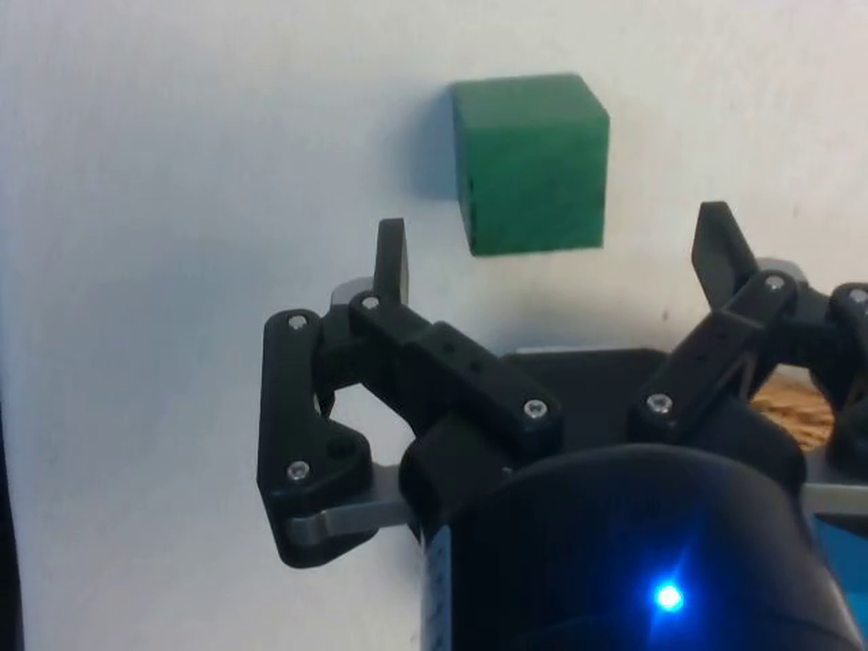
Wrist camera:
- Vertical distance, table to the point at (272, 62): 0 cm
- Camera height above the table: 32 cm
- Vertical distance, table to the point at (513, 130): 5 cm
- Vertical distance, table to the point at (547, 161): 5 cm
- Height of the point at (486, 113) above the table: 4 cm
